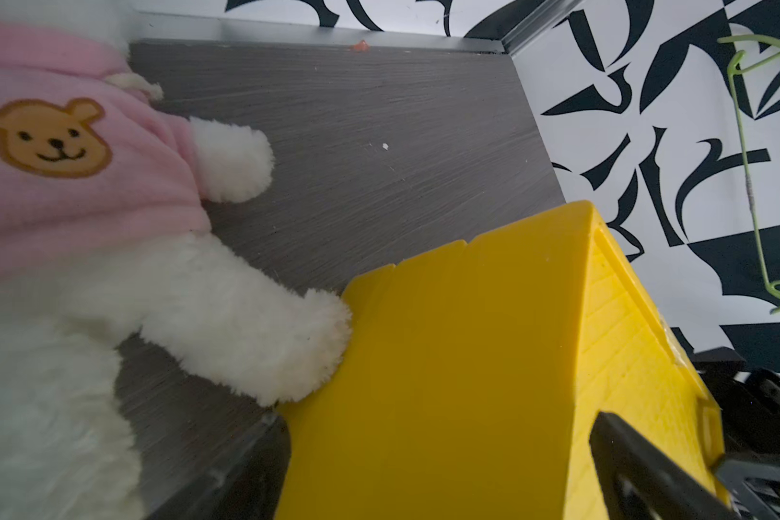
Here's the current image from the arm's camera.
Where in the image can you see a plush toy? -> (91, 183)
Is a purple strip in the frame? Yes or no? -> No.
